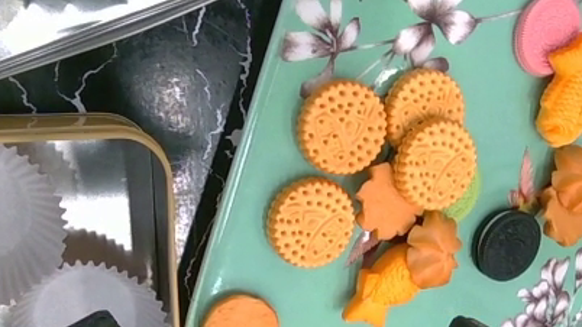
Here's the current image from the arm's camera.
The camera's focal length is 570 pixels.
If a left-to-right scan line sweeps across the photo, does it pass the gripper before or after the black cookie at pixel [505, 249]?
before
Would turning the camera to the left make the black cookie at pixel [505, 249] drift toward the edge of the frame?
yes
